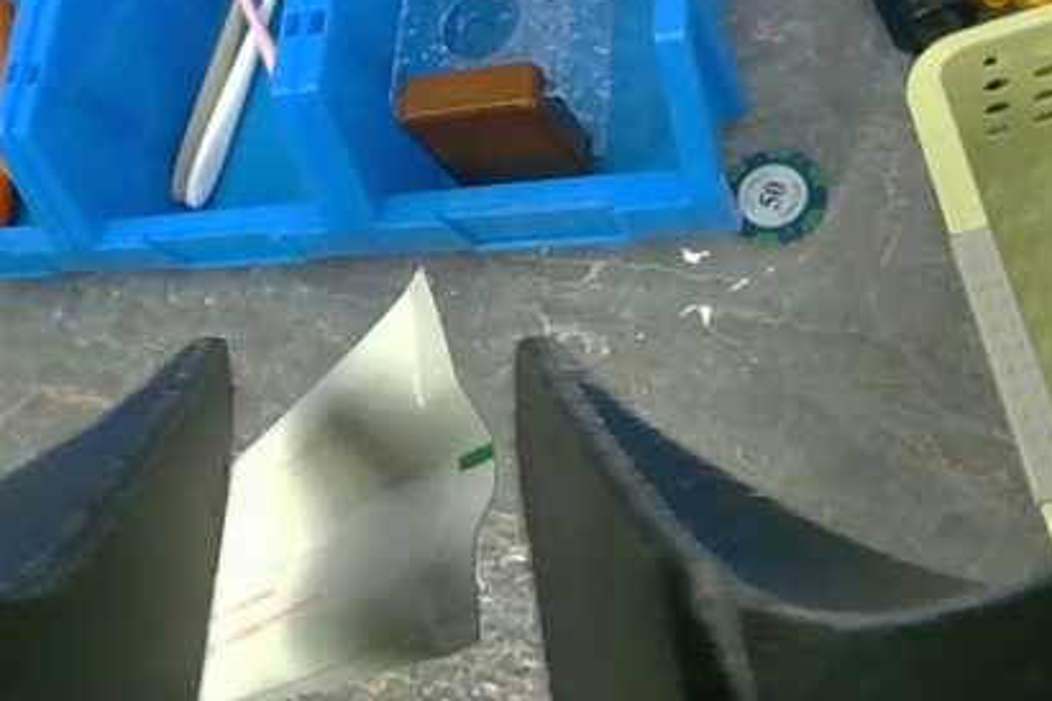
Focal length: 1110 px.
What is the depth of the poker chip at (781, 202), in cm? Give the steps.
Actual span ≈ 3.8 cm
Edge pixels: (771, 151), (790, 241)
Span in pixels = √((790 - 771)² + (241 - 151)²) = 92 px
Distance from the camera = focal length · actual span / span in pixels = 1110 · 3.8 / 92 = 45.8 cm
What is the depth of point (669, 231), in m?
0.427
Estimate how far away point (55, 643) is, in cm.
7.1
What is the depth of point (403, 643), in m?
0.157
